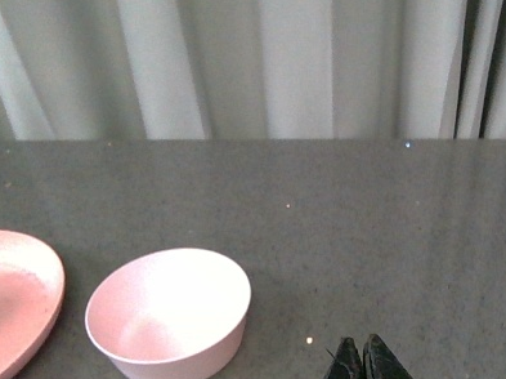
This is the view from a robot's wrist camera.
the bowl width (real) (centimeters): 12.0
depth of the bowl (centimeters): 42.4
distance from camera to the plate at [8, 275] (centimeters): 47.0
